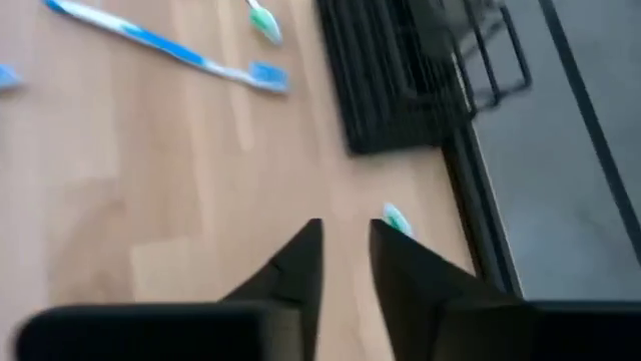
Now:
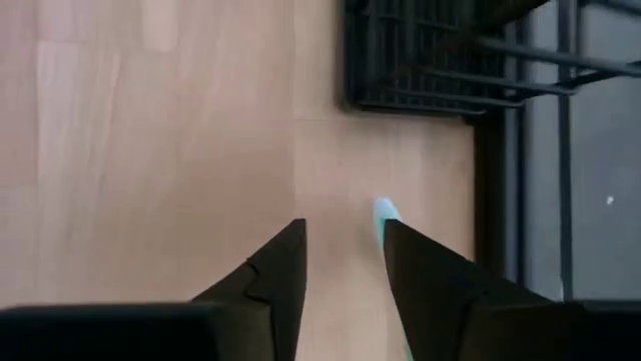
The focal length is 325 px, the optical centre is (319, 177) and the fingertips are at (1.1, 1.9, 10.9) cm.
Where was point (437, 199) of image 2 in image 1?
[427, 200]
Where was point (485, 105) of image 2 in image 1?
[443, 129]
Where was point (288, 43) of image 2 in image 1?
[312, 125]
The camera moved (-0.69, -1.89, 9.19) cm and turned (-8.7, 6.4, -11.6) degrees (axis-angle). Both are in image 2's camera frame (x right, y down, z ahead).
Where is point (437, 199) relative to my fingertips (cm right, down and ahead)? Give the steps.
Same point in image 1: (427, 200)
Lens distortion: small
With the camera's turn undone = (427, 200) rotated by (8.7, -6.4, 11.6) degrees = (386, 168)
Parallax in x = 386 - 437 = -51 px
Pixels from centre = 386 - 319 = 67 px
Depth = (focal length · move right - pixels from centre · move ahead) / parallax = (325 · (-0.69) - 67 · 9.19) / (-51) = (-224.25 - 615.73) / (-51) = -839.98 / (-51) = 16.5 cm
Right of the camera = (x - centre x) · depth / focal length = (437 - 319) · 16.5 / 325 = 6.0 cm
Down from the camera = (y - centre y) · depth / focal length = (199 - 177) · 16.5 / 325 = 1.1 cm
From the fingertips = (right, down, depth) - fingertips = (6.0, 1.1, 16.5) - (1.1, 1.9, 10.9) = (4.9, -0.8, 5.6) cm
Would closing now pinch that exact spot? no
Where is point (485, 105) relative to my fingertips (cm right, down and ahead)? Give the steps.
Same point in image 1: (443, 129)
Lens distortion: small
With the camera's turn undone = (443, 129) rotated by (8.7, -6.4, 11.6) degrees = (418, 103)
Parallax in x = 418 - 485 = -67 px
Pixels from centre = 418 - 319 = 99 px
Depth = (focal length · move right - pixels from centre · move ahead) / parallax = (325 · (-0.69) - 99 · 9.19) / (-67) = (-224.25 - 909.81) / (-67) = -1134.06 / (-67) = 16.9 cm
Right of the camera = (x - centre x) · depth / focal length = (485 - 319) · 16.9 / 325 = 8.6 cm
Down from the camera = (y - centre y) · depth / focal length = (105 - 177) · 16.9 / 325 = -3.7 cm
From the fingertips = (right, down, depth) - fingertips = (8.6, -3.7, 16.9) - (1.1, 1.9, 10.9) = (7.5, -5.6, 6.0) cm
Would closing now pinch that exact spot? no
